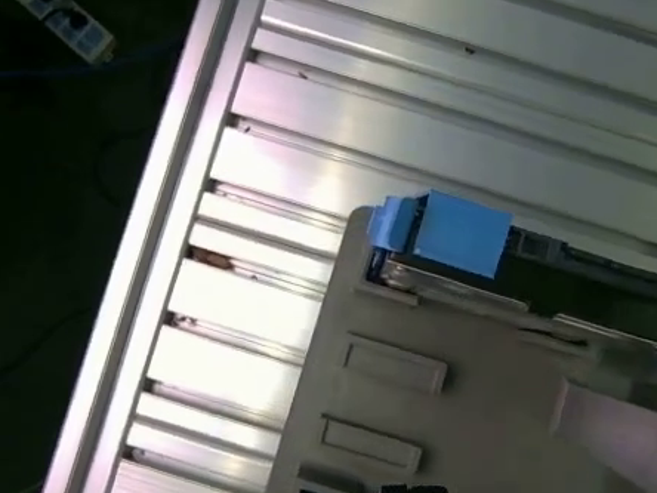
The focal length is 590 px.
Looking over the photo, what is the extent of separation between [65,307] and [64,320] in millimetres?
26

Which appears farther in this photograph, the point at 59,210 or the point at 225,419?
the point at 59,210

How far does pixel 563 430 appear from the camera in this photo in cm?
30.2

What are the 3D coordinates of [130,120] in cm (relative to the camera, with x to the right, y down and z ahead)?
(-38.9, -24.7, 120.9)

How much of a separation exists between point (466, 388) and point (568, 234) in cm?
10.6

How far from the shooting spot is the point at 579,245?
328 mm

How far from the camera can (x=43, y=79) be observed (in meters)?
1.229

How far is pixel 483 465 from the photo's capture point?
311 mm

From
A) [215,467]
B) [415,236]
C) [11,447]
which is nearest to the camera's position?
[415,236]

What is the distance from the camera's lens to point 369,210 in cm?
33.1

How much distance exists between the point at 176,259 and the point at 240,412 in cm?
9.4

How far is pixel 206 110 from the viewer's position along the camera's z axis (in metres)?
0.351

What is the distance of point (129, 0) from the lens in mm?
1238

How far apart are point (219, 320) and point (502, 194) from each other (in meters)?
0.177

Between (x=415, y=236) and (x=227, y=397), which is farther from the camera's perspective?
(x=227, y=397)

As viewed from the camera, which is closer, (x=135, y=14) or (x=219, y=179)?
(x=219, y=179)

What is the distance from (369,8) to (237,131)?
0.105 metres

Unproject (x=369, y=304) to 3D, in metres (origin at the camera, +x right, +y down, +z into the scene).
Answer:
(0.023, 0.032, 0.323)

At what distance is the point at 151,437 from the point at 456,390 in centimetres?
17.5

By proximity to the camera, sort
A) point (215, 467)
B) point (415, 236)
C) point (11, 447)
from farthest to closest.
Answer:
point (11, 447) > point (215, 467) > point (415, 236)

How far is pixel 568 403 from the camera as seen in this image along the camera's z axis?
0.302 m

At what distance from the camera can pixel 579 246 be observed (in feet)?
1.077

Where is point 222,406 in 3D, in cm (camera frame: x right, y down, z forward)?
(-6.0, 9.1, 33.4)
